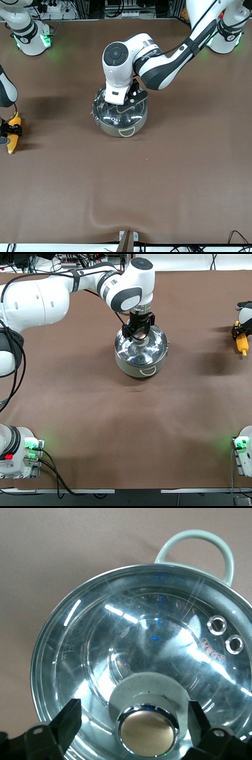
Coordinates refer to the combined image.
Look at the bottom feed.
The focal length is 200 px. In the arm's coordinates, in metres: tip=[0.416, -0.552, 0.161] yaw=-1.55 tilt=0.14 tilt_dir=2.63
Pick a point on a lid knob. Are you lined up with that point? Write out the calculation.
Lid knob: pixel (147, 728)
Spot straight below the gripper: (134, 713)
Offset right in the image ≈ 0.012 m
Offset up in the image ≈ 0.008 m (measured in the arm's xy plane; from this camera angle, the point appears below the landing spot)
Image right, in the arm's axes = (cos(yaw), sin(yaw)) = (cos(-1.55), sin(-1.55)) = (0.021, -1.000)
Image up, in the arm's axes = (-sin(yaw), cos(yaw)) = (1.000, 0.021)
Move = offset right × image right + offset up × image up = 0.012 × (0.021, -1.000) + 0.008 × (1.000, 0.021) = (0.008, -0.012) m
Goal = tip + move = (0.416, -0.552) + (0.008, -0.012) = (0.424, -0.564) m
Length of the move = √(0.008² + (-0.012)²) = 0.014 m
Lined up (within 0.02 m)? 0.014 < 0.02, so yes
